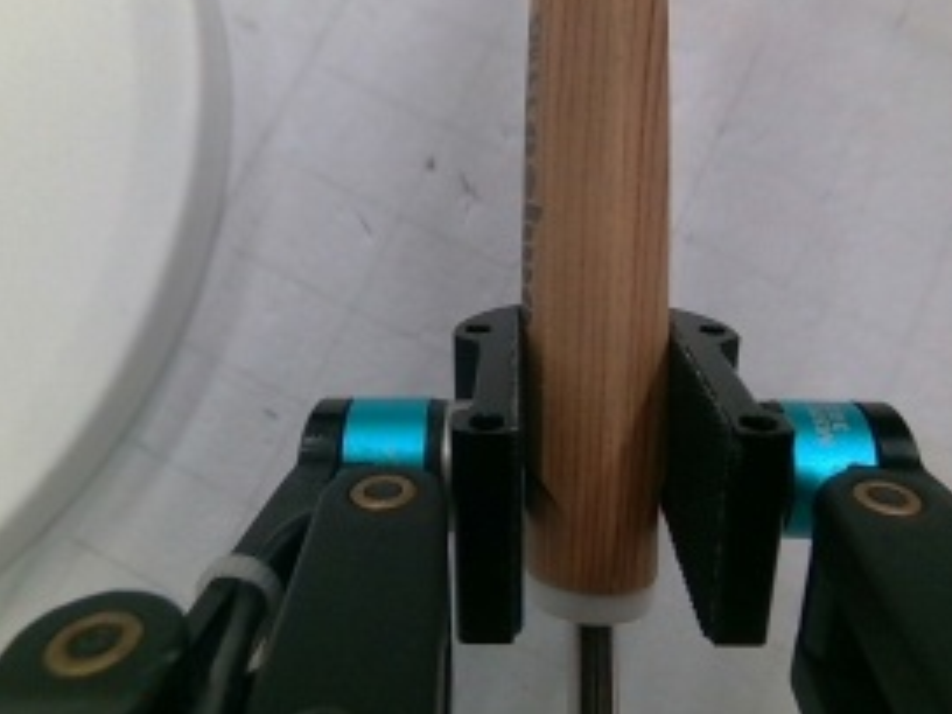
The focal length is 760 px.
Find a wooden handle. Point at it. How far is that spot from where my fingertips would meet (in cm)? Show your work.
Where the fingertips would meet: at (579, 386), depth: about 11.4 cm
Wooden handle: at (600, 8), depth: about 8.4 cm
Forward = object depth - fingertip depth = 8.4 - 11.4 = -3.0 cm
Right of the fingertips: about 0.0 cm
Down from the fingertips: about -4.4 cm
Distance = sqrt(forward^2 + right^2 + down^2) = sqrt((-3.0)^2 + 0.0^2 + (-4.4)^2) = 5.3 cm
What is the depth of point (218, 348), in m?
0.139
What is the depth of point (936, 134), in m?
0.147
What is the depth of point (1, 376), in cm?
12.7
